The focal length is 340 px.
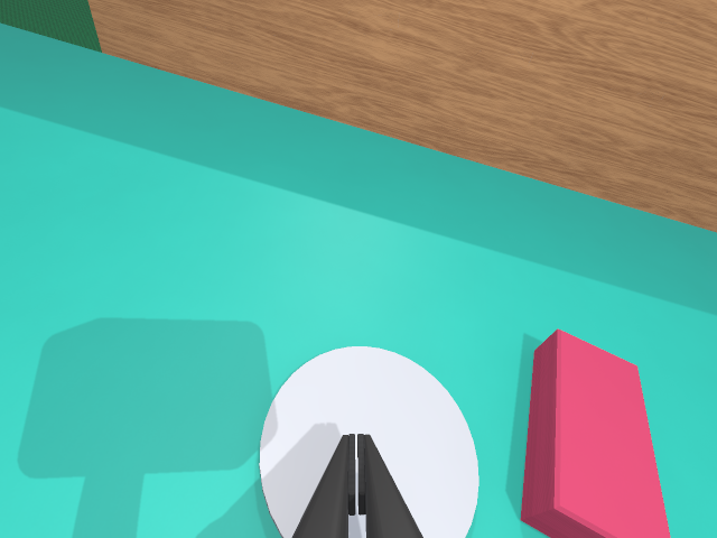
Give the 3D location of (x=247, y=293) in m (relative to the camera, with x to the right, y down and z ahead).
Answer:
(-0.061, 0.013, 0.189)

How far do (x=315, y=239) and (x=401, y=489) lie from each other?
151 millimetres

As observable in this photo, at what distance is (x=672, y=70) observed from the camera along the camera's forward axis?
0.443 m

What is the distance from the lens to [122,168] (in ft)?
0.794

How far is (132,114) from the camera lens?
296 millimetres

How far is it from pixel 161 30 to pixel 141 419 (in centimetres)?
61.7

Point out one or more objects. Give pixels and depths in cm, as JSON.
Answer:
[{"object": "coaster", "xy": [397, 425], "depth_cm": 15.1}, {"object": "block", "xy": [589, 446], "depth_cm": 14.0}]

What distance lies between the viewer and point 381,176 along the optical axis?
1.017ft

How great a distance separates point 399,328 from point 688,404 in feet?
0.569

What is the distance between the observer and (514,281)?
0.244m

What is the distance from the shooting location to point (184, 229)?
213 mm

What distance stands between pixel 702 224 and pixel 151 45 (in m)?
0.940

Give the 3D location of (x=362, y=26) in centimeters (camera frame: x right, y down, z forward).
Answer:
(0.5, -33.5, 47.5)

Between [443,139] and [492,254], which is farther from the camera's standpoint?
[443,139]

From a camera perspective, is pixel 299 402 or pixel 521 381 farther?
pixel 521 381

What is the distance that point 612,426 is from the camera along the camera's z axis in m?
0.149

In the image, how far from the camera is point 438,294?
220 mm

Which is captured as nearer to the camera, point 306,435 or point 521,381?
point 306,435
